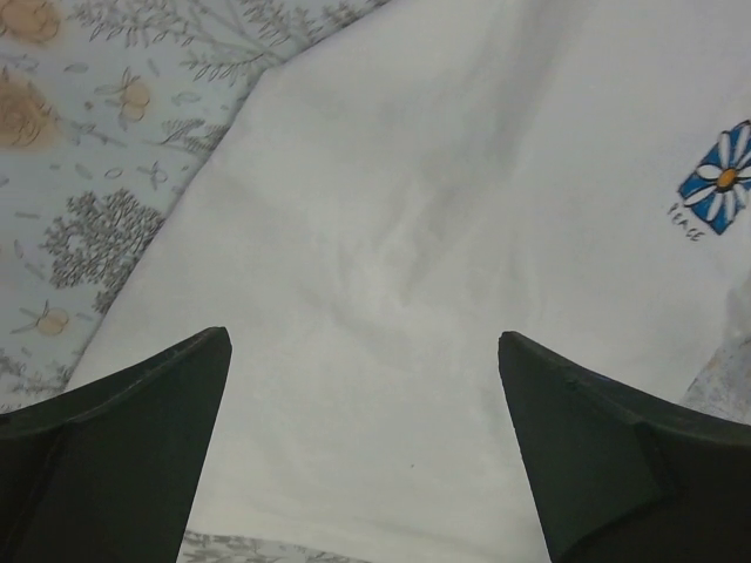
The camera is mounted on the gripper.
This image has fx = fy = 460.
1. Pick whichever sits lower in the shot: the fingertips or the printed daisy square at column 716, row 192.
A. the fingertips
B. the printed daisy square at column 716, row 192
A
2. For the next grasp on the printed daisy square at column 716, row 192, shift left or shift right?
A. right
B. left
A
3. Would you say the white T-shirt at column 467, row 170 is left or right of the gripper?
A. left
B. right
B
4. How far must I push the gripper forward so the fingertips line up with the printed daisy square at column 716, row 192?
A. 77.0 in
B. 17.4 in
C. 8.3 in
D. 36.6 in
C
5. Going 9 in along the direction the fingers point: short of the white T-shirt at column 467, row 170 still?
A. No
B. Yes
A
